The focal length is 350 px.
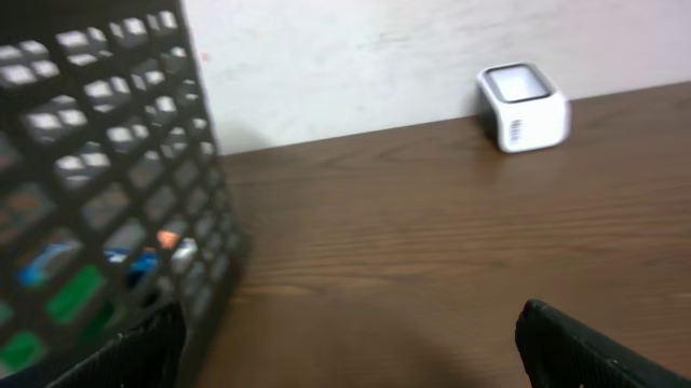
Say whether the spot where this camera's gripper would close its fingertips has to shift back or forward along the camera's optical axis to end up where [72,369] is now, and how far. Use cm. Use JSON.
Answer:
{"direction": "back", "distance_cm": 3.6}

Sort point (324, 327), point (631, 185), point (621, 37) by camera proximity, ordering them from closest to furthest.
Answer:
point (324, 327), point (631, 185), point (621, 37)

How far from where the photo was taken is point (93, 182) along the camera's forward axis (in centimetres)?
16.5

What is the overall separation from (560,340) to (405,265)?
0.260 metres

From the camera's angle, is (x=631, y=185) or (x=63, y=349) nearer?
(x=63, y=349)

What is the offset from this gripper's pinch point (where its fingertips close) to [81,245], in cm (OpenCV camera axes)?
(-12.0, -1.1, 6.2)

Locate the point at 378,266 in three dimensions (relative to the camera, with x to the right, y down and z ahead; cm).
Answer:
(2.9, 6.9, 33.8)

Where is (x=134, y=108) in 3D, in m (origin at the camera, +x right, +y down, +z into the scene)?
(-0.120, -0.049, 0.196)

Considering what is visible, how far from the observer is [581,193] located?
0.379 m

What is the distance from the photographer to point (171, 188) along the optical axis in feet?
0.756

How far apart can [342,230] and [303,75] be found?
0.290 metres

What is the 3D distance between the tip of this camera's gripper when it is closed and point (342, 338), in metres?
0.200

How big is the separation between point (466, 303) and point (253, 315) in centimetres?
18.5

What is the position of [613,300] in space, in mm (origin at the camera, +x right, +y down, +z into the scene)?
(205, 81, 267)

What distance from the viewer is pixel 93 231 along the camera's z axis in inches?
6.45

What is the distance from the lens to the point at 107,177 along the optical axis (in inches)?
6.85

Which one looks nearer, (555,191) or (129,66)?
(129,66)

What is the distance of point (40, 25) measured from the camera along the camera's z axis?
14.6 cm

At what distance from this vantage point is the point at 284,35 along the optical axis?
0.527 m

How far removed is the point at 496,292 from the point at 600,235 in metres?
0.125

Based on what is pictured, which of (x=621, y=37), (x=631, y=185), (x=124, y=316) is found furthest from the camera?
(x=621, y=37)

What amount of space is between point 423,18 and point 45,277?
53.7 cm

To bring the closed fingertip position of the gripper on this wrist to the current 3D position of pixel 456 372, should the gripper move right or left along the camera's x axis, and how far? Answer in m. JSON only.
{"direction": "right", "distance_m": 0.076}

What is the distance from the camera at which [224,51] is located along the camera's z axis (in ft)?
1.759

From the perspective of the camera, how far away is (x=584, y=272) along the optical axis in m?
0.293

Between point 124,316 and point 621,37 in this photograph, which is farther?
point 621,37

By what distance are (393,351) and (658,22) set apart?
2.121 feet
